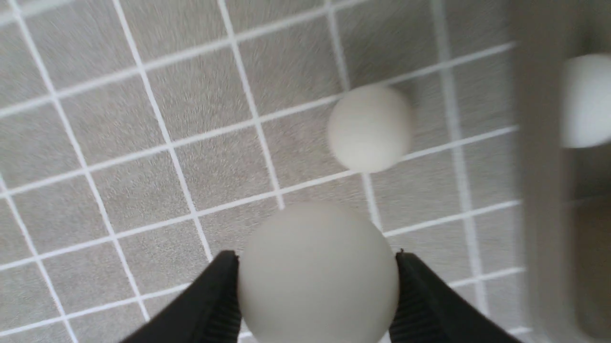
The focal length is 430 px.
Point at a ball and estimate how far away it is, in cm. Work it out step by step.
Position in the image: (319, 274)
Endpoints: (238, 272), (397, 272)
Size in the image = 397 - 238 = 159 px
True size ≈ 3.9 cm
Depth = focal length · true size / size in the image = 430 · 3.9 / 159 = 10.5 cm
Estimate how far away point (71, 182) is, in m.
0.24
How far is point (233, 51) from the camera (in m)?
0.21
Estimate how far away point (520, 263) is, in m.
0.24
